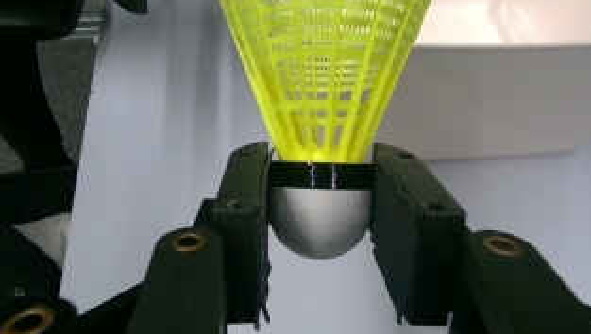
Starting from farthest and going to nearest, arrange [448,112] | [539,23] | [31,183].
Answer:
[31,183] → [539,23] → [448,112]

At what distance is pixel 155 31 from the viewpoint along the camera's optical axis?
366 mm

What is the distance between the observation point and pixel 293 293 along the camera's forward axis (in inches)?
10.95

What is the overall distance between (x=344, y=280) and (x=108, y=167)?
7.62 inches

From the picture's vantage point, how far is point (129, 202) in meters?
0.298

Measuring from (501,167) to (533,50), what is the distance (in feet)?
0.507

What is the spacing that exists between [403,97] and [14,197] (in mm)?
467

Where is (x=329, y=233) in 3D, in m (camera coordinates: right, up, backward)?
(0.007, -0.015, -0.092)

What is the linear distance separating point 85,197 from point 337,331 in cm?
20.1

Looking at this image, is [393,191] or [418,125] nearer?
[393,191]

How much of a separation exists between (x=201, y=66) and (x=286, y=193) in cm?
29.1

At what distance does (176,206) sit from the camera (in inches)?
11.79

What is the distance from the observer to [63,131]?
106.8 cm

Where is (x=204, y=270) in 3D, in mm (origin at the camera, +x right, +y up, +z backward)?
(-14, -15, -62)

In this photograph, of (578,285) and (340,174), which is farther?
(578,285)

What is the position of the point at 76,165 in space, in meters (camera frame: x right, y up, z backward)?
(-0.269, 0.002, -0.492)

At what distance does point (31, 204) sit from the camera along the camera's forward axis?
1.531 ft

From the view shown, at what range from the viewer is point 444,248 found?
74mm

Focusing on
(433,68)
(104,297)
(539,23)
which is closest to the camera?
(433,68)

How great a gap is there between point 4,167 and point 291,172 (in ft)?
3.890

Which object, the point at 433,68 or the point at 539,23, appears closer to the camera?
the point at 433,68

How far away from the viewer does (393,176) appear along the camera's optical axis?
3.42 inches

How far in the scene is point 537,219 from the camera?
309 mm
